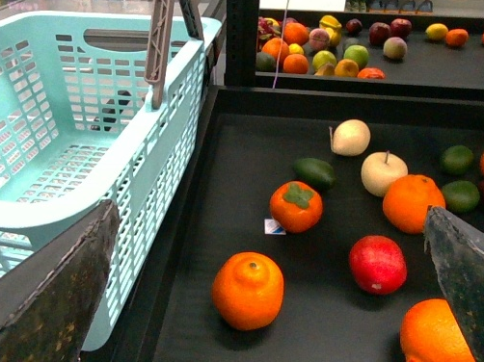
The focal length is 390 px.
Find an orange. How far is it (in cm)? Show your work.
Position in the image: (412, 193)
Edges: (393, 222), (432, 180)
Size in pixels = √((432 − 393)² + (222 − 180)²) = 57 px
Real size ≈ 9.4 cm
Depth = focal length × real size ÷ size in pixels = 390 × 9.4 ÷ 57 = 64.3 cm
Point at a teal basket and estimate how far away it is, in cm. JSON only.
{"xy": [47, 128], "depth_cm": 55.8}
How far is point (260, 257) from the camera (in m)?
0.49
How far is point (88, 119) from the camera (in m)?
0.57
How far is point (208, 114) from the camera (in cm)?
84.7
